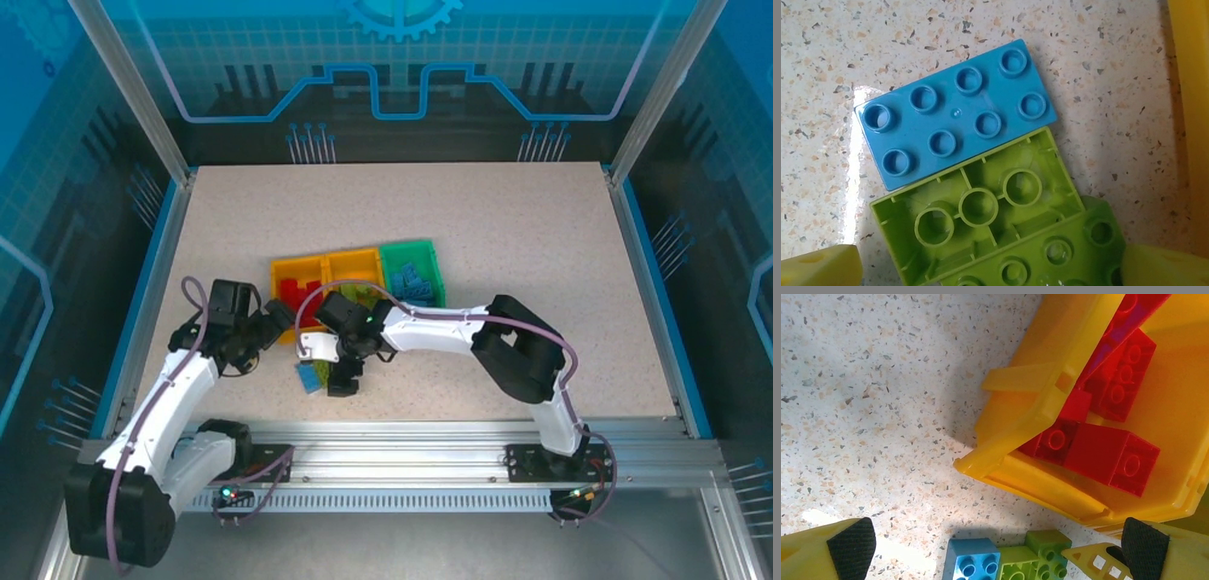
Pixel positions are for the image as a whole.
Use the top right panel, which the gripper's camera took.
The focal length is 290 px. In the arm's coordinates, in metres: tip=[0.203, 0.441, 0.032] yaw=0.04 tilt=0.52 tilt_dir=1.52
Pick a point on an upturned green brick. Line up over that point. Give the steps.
Upturned green brick: pixel (978, 207)
Going straight down, the gripper lands at: (990, 257)
Error right in the image ≈ -0.003 m
Error up in the image ≈ 0.015 m
Image right, in the arm's axes = (cos(yaw), sin(yaw)) = (cos(0.04), sin(0.04)) = (0.999, 0.040)
Image up, in the arm's axes = (-sin(yaw), cos(yaw)) = (-0.040, 0.999)
Move = error right · image right + error up · image up = -0.003 · (0.999, 0.040) + 0.015 · (-0.040, 0.999) = (-0.004, 0.015) m
Goal = tip + move = (0.203, 0.441) + (-0.004, 0.015) = (0.199, 0.456) m
Distance to move = √((-0.004)² + 0.015²) = 0.016 m
Already lined up (within 0.02 m)? 0.016 < 0.02, so yes
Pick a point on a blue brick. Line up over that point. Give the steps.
Blue brick: pixel (956, 113)
Going straight down, the gripper lands at: (990, 257)
Error right in the image ≈ -0.011 m
Error up in the image ≈ 0.047 m
Image right, in the arm's axes = (cos(yaw), sin(yaw)) = (cos(0.04), sin(0.04)) = (0.999, 0.040)
Image up, in the arm's axes = (-sin(yaw), cos(yaw)) = (-0.040, 0.999)
Move = error right · image right + error up · image up = -0.011 · (0.999, 0.040) + 0.047 · (-0.040, 0.999) = (-0.013, 0.047) m
Goal = tip + move = (0.203, 0.441) + (-0.013, 0.047) = (0.190, 0.488) m
Distance to move = √((-0.013)² + 0.047²) = 0.049 m
Already lined up (within 0.02 m)? 0.049 ≥ 0.02, so no
